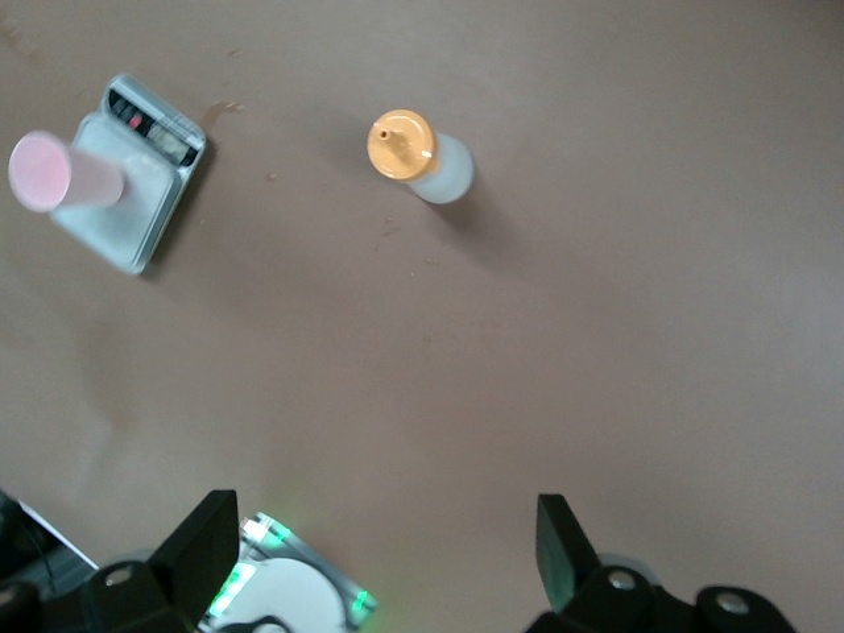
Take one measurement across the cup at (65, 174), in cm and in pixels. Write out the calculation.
Physical size ~ 7.1 cm
Opposite edges: (49, 209), (78, 149)
Size in the image = sqrt((78 - 49)**2 + (209 - 149)**2) = 67 px
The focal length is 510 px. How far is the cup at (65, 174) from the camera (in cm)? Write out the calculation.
Depth = focal length * physical size / size in the image = 510 * 7.1 / 67 = 54.0 cm
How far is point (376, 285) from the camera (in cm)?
58.6
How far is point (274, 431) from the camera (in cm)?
64.9
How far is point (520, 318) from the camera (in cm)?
55.3
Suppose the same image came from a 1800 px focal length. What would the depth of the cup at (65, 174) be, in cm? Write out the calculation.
Depth = focal length * physical size / size in the image = 1800 * 7.1 / 67 = 190.7 cm
